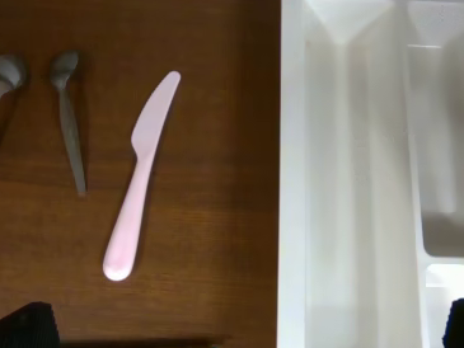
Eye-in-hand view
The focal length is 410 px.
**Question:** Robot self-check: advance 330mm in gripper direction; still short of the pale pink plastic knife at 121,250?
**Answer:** no

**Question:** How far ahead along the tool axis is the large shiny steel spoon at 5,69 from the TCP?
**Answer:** 269mm

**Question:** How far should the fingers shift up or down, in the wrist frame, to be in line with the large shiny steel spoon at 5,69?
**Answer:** up 5mm

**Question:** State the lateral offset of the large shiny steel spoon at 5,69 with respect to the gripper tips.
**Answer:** left 202mm

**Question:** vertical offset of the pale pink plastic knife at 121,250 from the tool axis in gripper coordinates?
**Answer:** down 110mm

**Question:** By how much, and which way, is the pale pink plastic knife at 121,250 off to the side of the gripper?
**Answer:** left 97mm

